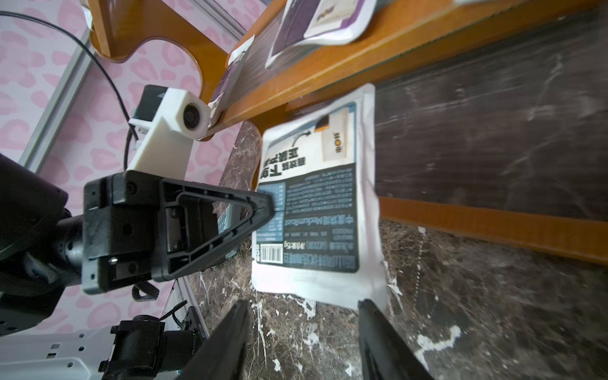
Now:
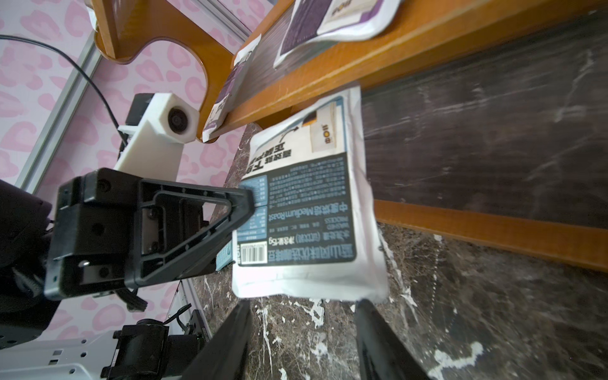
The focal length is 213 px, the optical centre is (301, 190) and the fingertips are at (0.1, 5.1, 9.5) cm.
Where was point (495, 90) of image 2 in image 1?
[475, 90]
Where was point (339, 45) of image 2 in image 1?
[324, 48]
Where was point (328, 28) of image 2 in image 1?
[314, 32]
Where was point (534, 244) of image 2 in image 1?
[507, 234]
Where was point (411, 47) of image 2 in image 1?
[384, 52]
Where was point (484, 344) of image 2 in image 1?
[461, 327]
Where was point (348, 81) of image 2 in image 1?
[332, 82]
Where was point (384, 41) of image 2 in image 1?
[361, 46]
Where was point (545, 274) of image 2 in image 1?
[515, 261]
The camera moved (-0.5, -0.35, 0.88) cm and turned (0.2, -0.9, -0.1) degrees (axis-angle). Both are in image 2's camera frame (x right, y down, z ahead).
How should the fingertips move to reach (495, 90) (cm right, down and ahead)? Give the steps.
Same point in image 1: (475, 90)
Lens distortion: small
Without the rotation = (475, 90) rotated by (-0.2, 0.9, 0.1) degrees = (481, 90)
Disparity in x = 481 − 495 = -14 px
Pixels from centre = 481 − 301 = 180 px
Depth = (focal length × move right − pixels from centre × move ahead) / disparity = (213 × (-0.5) − 180 × 0.88) / (-14) = (-106.5 − 158.4) / (-14) = -264.9 / (-14) = 18.9 cm
Right of the camera ≈ 17.2 cm
Down from the camera ≈ -8.3 cm
Offset = (right, down, depth) − fingertips = (17.2, -8.3, 18.9) − (0.1, 5.1, 9.5) = (17.1, -13.4, 9.4) cm
Between the fingers? no
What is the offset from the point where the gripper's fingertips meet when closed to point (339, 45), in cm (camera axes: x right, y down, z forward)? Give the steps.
Same point in image 1: (324, 48)
Lens distortion: small
Without the rotation = (324, 48) rotated by (-0.2, 0.9, 0.1) degrees = (328, 49)
Disparity in x = 328 − 339 = -11 px
Pixels from centre = 328 − 301 = 27 px
Depth = (focal length × move right − pixels from centre × move ahead) / disparity = (213 × (-0.5) − 27 × 0.88) / (-11) = (-106.5 − 23.76) / (-11) = -130.26 / (-11) = 11.8 cm
Right of the camera ≈ 2.1 cm
Down from the camera ≈ -7.5 cm
Offset = (right, down, depth) − fingertips = (2.1, -7.5, 11.8) − (0.1, 5.1, 9.5) = (2.0, -12.6, 2.3) cm
Between the fingers? no
